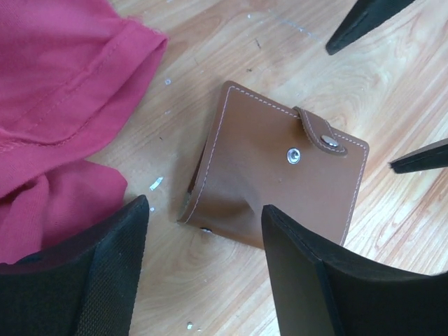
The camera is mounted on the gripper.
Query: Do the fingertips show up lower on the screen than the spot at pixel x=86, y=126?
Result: yep
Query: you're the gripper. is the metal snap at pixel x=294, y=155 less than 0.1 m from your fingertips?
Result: yep
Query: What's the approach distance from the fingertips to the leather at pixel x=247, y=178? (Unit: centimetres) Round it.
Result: ~2 cm
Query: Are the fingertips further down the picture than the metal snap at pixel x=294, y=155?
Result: yep
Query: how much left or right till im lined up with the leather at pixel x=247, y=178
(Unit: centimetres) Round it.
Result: right by 2 cm
